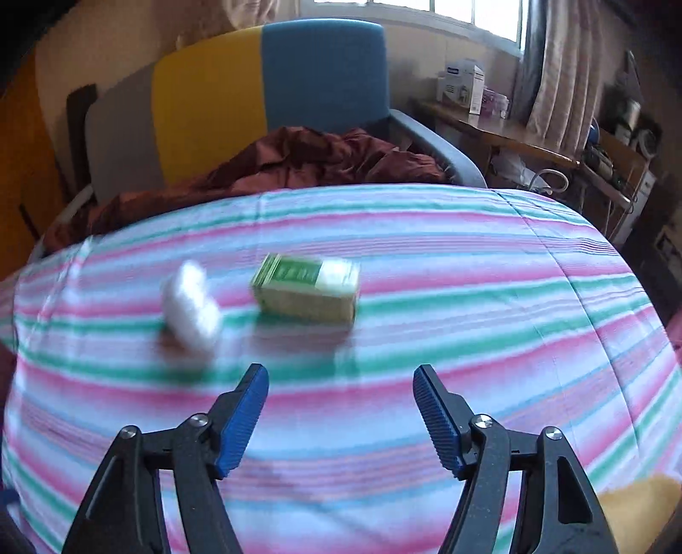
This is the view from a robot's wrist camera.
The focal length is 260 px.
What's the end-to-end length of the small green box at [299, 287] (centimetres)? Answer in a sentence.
Measured along its longest side, the small green box at [299, 287] is about 7.2cm.
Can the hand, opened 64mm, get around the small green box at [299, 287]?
yes
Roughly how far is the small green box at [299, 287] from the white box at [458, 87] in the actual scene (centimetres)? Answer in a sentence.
The Euclidean distance from the small green box at [299, 287] to the white box at [458, 87] measures 105.4cm.
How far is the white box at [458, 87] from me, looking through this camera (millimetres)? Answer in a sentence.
Seen from the camera, the white box at [458, 87] lies at a depth of 674mm.
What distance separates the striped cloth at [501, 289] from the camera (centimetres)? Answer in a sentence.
The estimated depth of the striped cloth at [501, 289] from the camera is 20.2cm.
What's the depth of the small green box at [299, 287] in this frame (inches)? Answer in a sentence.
From the lens, the small green box at [299, 287] is about 6.6in away.
